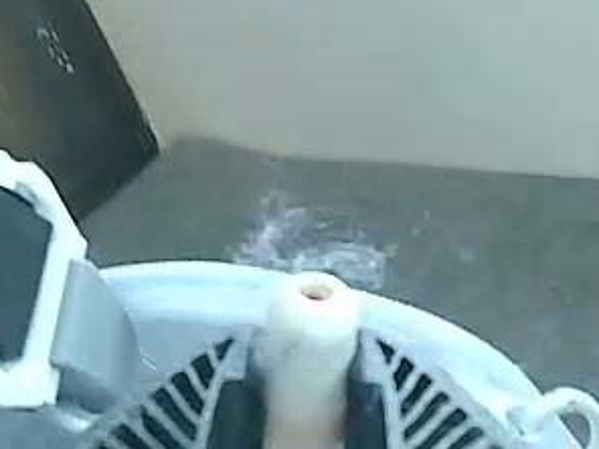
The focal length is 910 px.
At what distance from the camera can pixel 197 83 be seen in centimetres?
68.5

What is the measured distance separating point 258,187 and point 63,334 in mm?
504

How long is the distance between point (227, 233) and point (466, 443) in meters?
0.564

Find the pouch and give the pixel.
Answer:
(466,350)

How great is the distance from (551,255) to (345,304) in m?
0.401

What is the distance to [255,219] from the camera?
661 mm

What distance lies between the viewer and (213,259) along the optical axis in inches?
25.25

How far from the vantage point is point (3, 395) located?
0.188 meters

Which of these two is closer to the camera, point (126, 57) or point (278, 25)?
point (278, 25)

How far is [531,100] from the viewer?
0.523m

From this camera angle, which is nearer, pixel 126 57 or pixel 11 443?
pixel 11 443

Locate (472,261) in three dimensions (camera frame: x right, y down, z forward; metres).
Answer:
(0.101, 0.022, 0.527)

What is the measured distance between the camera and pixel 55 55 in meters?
0.668

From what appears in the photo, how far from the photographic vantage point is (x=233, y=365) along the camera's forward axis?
4.94 inches

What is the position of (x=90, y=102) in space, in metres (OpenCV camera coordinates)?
(-0.158, -0.093, 0.697)

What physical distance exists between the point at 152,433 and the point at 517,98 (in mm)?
452

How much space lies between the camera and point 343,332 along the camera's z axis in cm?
12.4

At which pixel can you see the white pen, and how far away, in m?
(298, 391), 0.126 m

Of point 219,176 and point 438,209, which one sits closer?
point 438,209
